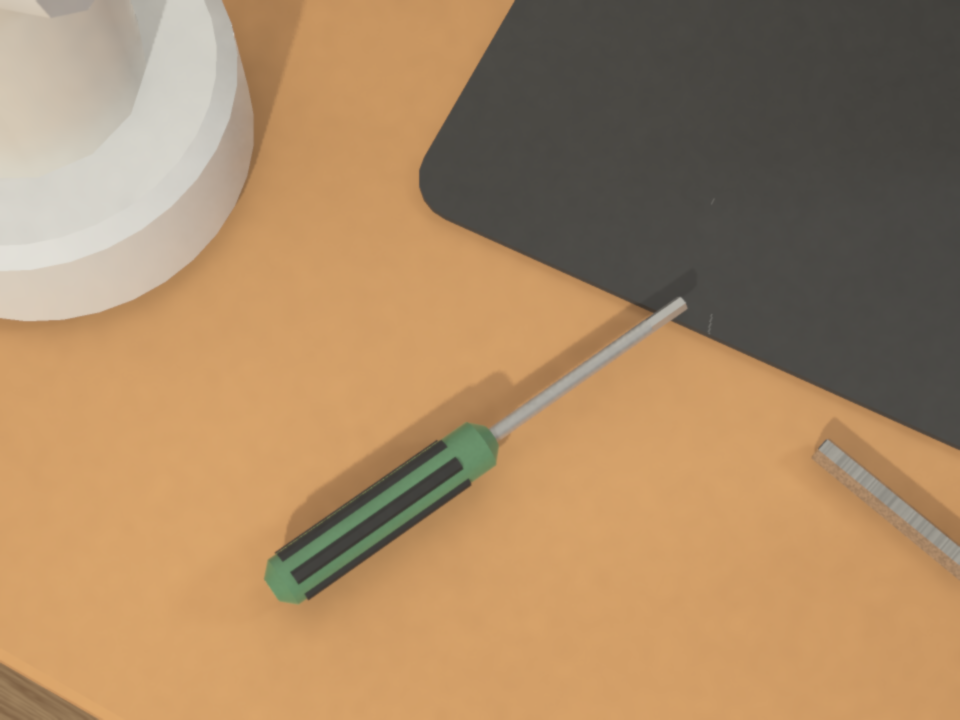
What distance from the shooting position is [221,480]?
35.0 centimetres

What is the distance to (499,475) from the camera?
0.350 metres

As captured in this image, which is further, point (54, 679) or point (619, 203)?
point (619, 203)

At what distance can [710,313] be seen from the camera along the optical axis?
36.2cm

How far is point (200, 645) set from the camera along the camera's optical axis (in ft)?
1.103

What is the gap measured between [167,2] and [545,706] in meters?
0.176

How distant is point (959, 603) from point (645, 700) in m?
0.071

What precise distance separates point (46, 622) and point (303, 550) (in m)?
0.059

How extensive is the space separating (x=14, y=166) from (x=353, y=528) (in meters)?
0.105

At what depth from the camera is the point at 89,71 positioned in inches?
12.60

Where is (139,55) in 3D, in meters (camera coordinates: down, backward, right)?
(-0.066, -0.342, -0.074)

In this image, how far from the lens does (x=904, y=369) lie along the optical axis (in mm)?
356

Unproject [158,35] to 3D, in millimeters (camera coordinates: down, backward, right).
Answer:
(-72, -351, -71)

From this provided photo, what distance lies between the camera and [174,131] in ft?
1.122

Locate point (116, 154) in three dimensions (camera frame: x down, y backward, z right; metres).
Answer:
(-0.044, -0.340, -0.078)

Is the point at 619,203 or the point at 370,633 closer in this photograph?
the point at 370,633

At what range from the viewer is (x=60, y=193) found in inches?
13.25

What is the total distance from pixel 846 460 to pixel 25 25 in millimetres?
192

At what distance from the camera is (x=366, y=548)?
0.332 meters

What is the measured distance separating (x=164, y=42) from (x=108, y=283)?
0.055 meters
